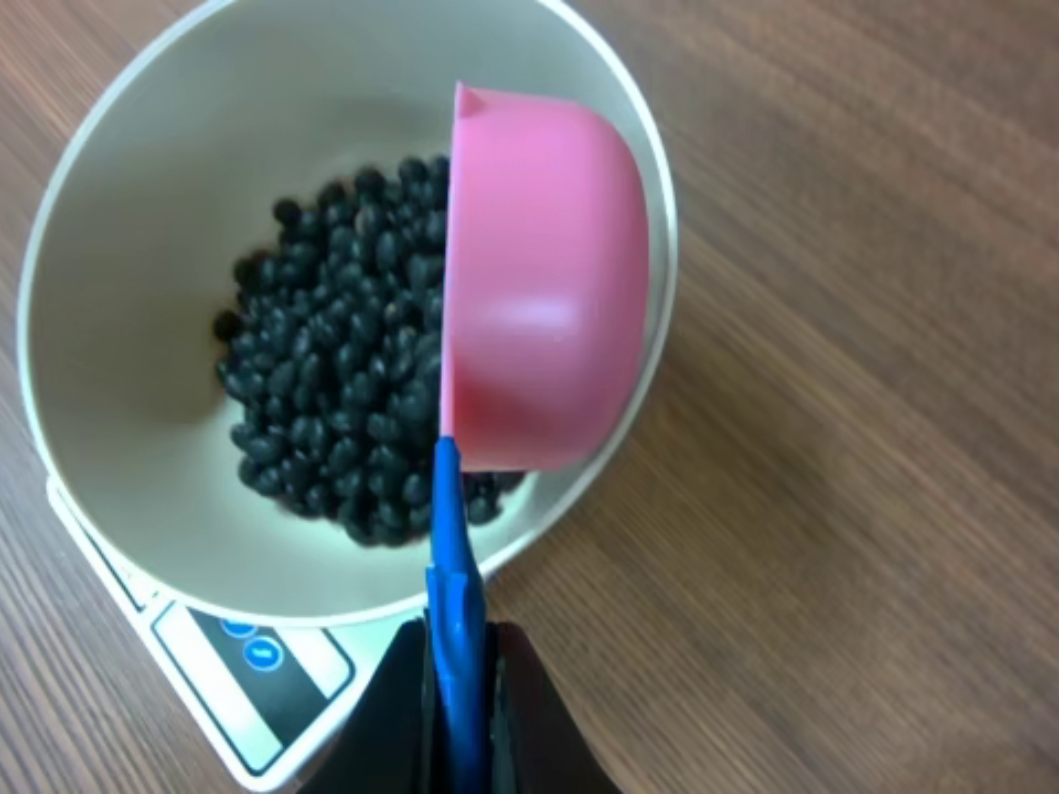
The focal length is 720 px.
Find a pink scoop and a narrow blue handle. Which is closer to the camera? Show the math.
Pink scoop: pixel (548, 217), depth ≈ 12.2 cm
Narrow blue handle: pixel (455, 581), depth ≈ 8.0 cm
Depths: 8.0 < 12.2
Closer: narrow blue handle
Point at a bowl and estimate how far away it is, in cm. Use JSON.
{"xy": [283, 91], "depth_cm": 21.4}
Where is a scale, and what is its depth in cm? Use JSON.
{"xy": [268, 682], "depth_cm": 23.8}
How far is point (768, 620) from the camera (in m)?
0.22
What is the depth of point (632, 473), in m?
0.24
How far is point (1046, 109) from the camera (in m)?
0.23
